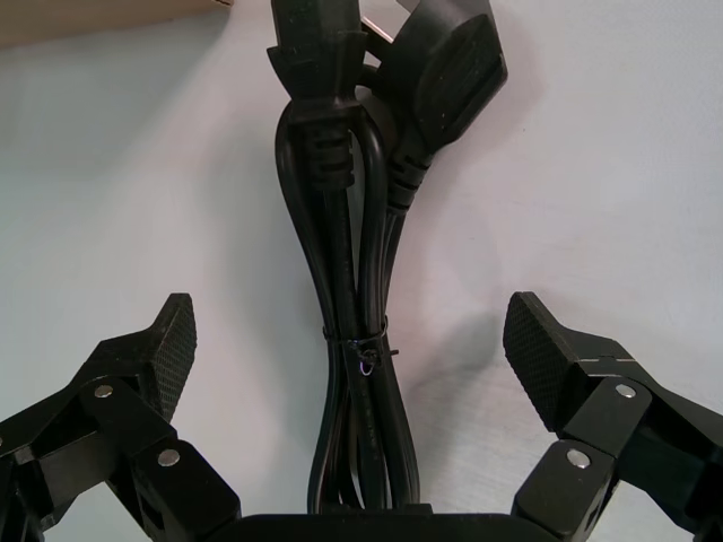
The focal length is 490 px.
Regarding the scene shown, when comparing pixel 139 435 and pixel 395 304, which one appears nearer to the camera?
pixel 139 435

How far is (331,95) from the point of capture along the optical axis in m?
0.126

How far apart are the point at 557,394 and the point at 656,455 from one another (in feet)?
0.085

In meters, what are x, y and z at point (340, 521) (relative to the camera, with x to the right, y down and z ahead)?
(-0.003, 0.035, 0.069)

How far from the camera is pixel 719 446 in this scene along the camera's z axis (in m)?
0.094

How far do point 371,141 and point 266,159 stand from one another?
7.0cm

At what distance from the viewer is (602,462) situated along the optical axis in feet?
0.279

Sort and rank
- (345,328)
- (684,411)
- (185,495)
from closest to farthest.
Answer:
(185,495), (684,411), (345,328)

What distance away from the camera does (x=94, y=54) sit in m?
0.202

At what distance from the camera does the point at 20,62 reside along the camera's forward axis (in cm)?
21.6

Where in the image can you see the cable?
(357,260)

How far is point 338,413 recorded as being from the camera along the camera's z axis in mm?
159

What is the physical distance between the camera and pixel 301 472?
0.231m

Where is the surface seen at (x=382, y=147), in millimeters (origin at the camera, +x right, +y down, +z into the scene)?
(5, -34, 135)

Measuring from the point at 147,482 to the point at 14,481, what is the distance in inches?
0.98

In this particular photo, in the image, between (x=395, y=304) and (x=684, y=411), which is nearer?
(x=684, y=411)

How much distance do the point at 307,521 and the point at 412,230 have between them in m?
0.121

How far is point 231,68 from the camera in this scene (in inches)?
7.26
